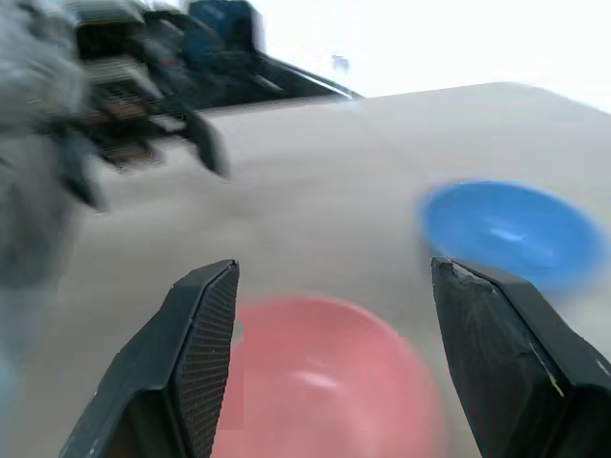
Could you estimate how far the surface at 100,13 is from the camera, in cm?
23.7
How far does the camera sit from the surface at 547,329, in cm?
6.3
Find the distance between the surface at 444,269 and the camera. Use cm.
9.5
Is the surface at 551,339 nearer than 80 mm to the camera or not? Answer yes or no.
Yes
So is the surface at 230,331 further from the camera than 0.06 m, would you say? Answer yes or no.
Yes
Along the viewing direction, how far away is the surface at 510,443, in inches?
2.5
